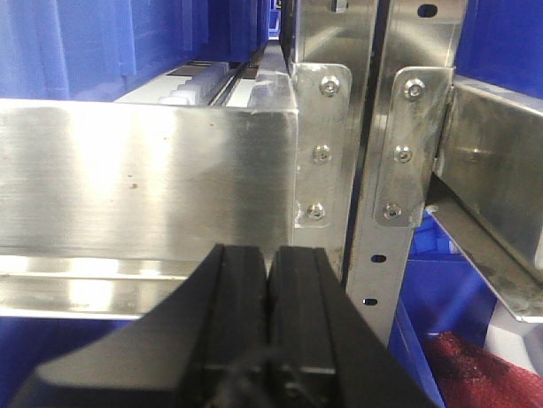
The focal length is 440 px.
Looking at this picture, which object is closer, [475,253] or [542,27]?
[475,253]

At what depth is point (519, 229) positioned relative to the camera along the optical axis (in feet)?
0.795

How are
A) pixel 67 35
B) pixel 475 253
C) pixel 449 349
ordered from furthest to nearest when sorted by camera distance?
pixel 449 349
pixel 475 253
pixel 67 35

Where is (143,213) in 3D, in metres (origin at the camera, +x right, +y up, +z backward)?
(-0.057, -0.004, -0.195)

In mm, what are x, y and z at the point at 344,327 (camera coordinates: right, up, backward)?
(13, -23, -82)

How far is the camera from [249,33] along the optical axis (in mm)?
654

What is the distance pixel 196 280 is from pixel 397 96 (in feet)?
0.794

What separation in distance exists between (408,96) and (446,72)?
0.027 meters

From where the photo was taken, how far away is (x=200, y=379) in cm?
6.8

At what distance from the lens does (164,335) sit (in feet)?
0.233

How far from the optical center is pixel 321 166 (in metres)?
0.297

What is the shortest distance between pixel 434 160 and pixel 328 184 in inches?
3.21

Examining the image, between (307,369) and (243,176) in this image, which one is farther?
(243,176)

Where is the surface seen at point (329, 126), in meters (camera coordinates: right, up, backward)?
(0.039, 0.052, -0.291)

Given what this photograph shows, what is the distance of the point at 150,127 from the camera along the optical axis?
0.181m

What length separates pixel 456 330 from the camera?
910mm

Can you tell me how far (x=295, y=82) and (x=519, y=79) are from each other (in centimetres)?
26.7

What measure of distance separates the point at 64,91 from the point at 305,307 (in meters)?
0.187

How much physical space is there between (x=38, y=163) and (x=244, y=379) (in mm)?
159

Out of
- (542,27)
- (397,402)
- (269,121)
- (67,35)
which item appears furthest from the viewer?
(542,27)

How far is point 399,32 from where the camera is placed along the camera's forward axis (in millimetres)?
278

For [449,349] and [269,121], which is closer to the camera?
[269,121]

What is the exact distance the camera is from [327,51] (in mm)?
275
